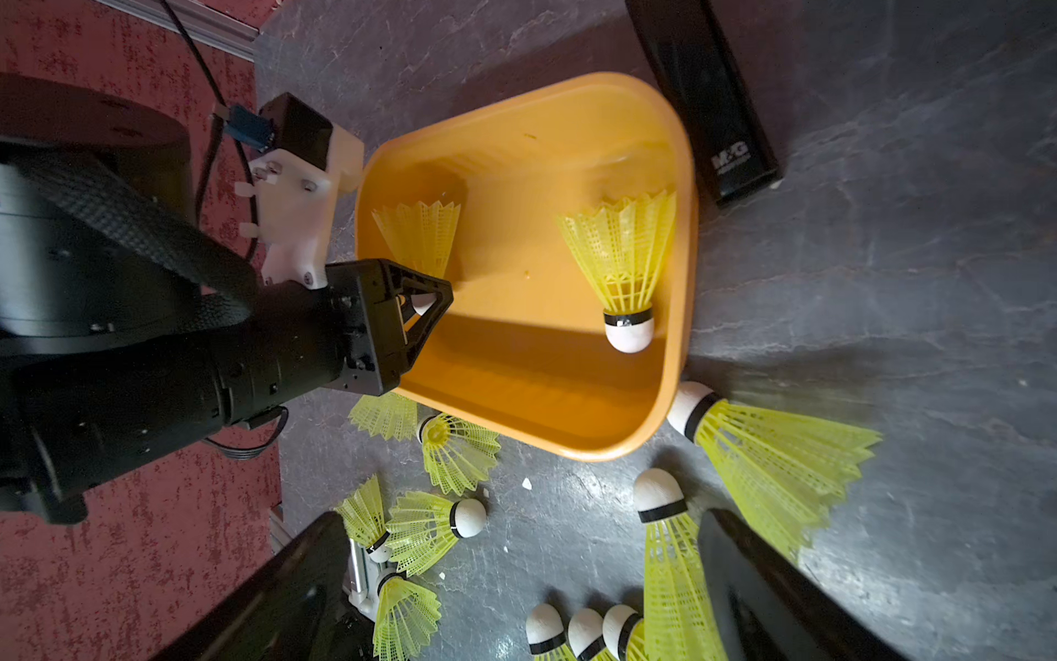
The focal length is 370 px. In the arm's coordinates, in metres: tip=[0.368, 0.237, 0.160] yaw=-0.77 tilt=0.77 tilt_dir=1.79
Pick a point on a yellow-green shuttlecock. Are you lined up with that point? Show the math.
Yellow-green shuttlecock: at (431, 521)
Spot straight below the gripper: (644, 441)
Error right in the image ≈ -0.192 m
Error up in the image ≈ -0.121 m
Image right, in the arm's axes = (cos(yaw), sin(yaw)) = (cos(-0.77), sin(-0.77)) = (0.718, -0.696)
Image up, in the arm's axes = (-sin(yaw), cos(yaw)) = (0.696, 0.718)
Move = error right × image right + error up × image up = -0.192 × (0.718, -0.696) + (-0.121) × (0.696, 0.718) = (-0.222, 0.047) m
Goal = tip + move = (0.368, 0.237) + (-0.222, 0.047) = (0.146, 0.284) m
Distance to move = √((-0.222)² + 0.047²) = 0.227 m
Lined up (within 0.02 m)? 0.227 ≥ 0.02, so no
